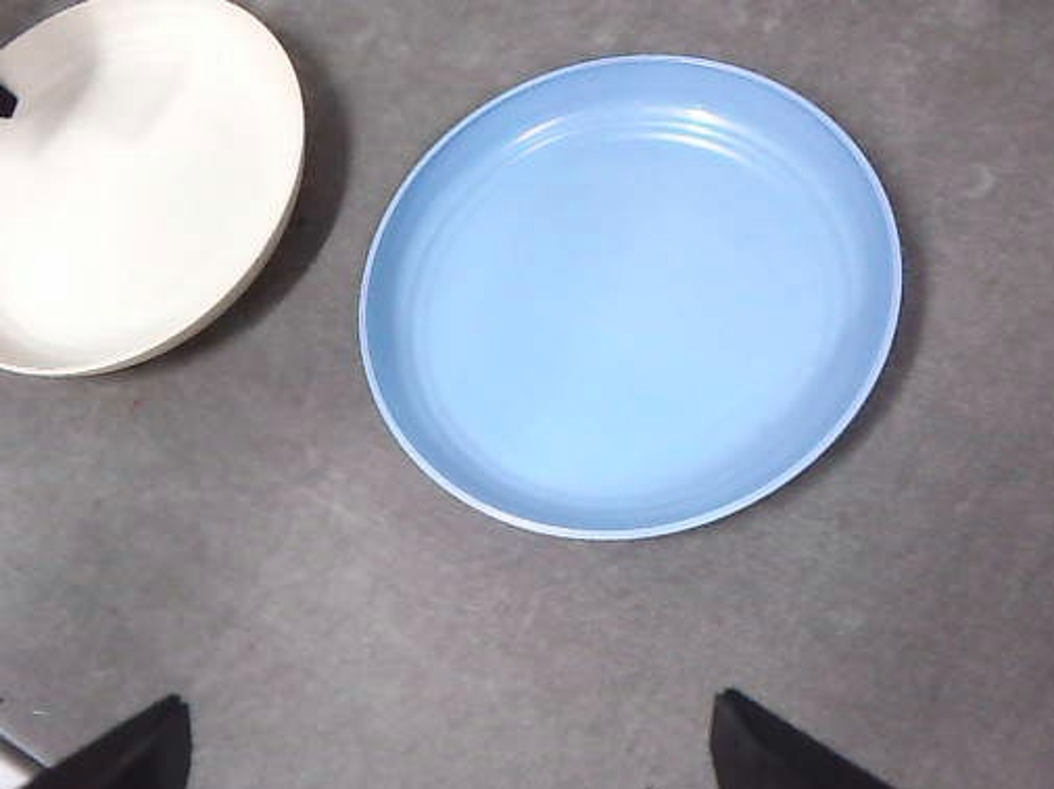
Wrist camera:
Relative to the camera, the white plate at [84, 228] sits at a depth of 44.9 cm.
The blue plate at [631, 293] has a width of 19.9 cm.
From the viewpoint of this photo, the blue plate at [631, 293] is 37.6 cm away.
